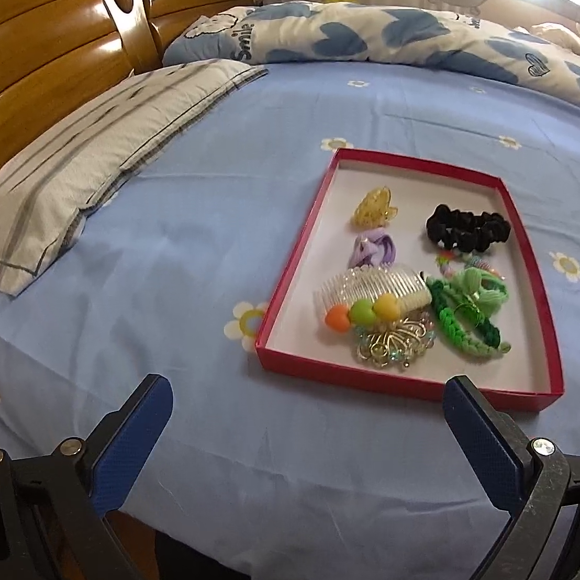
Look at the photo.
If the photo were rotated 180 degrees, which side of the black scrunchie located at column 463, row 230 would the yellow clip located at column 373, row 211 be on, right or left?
Right
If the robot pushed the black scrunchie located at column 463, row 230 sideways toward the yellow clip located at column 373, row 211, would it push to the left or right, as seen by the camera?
Left
